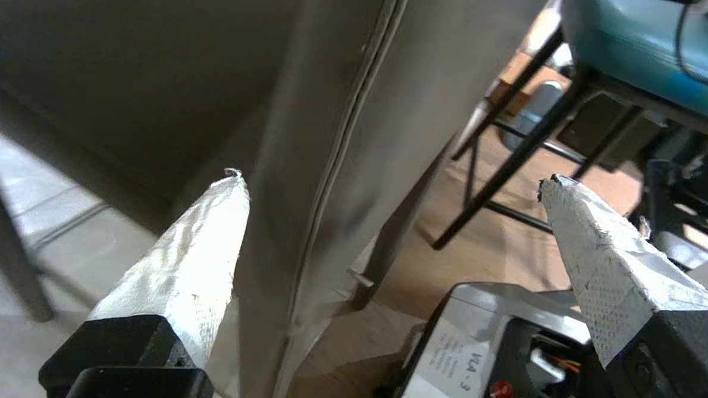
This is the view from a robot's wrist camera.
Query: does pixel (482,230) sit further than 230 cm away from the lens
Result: no
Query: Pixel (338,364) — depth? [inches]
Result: 29.7 in
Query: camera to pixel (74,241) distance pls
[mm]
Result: 771 mm
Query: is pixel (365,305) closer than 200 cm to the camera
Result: yes
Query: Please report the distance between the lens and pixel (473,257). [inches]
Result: 42.6 in
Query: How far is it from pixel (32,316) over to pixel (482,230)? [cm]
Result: 108.1 cm
